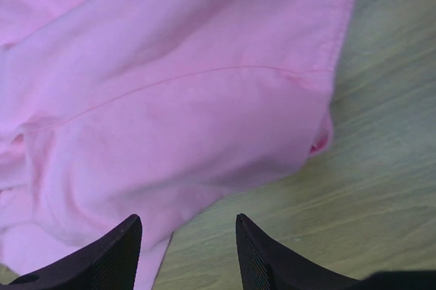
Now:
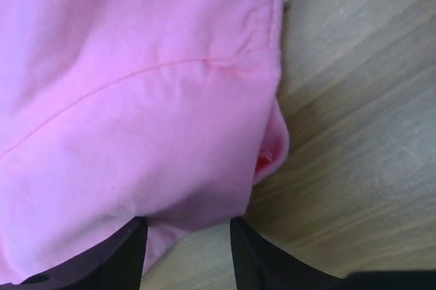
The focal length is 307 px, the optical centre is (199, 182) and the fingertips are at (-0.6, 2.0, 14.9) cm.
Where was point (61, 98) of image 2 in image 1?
[150, 76]
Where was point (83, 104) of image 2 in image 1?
[168, 84]
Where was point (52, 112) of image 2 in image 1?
[139, 85]
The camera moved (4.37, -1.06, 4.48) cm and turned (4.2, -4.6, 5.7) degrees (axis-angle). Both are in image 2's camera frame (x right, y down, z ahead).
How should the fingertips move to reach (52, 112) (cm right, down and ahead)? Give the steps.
In image 1: (139, 85)
Lens distortion: small
Corrected for the turn = (139, 85) rotated by (-4.2, 4.6, -5.7) degrees = (157, 115)
Parallax in x = 157 - 52 = 105 px
Pixels from centre = 157 - 199 = -42 px
Depth = (focal length * move right - pixels from centre * move ahead) / parallax = (307 * 4.37 - (-42) * 4.48) / 105 = (1341.59 - (-188.16)) / 105 = 1529.75 / 105 = 14.6 cm
Right of the camera = (x - centre x) * depth / focal length = (52 - 199) * 14.6 / 307 = -7.0 cm
Down from the camera = (y - centre y) * depth / focal length = (112 - 182) * 14.6 / 307 = -3.3 cm
Offset = (right, down, depth) - fingertips = (-7.0, -3.3, 14.6) - (-0.6, 2.0, 14.9) = (-6.4, -5.3, -0.3) cm
Between the fingers? no
